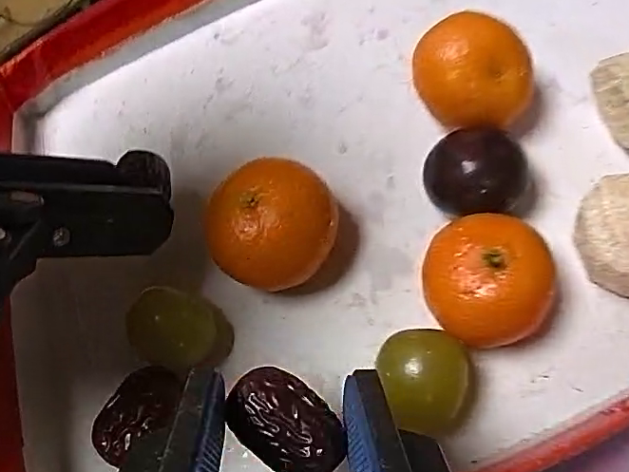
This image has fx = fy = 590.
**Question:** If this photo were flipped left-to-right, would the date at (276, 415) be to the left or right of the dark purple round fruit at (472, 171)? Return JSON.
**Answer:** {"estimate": "right"}

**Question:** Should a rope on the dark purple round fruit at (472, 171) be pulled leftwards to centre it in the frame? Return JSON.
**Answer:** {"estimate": "yes"}

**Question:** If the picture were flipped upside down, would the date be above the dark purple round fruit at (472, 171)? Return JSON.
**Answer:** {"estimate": "yes"}

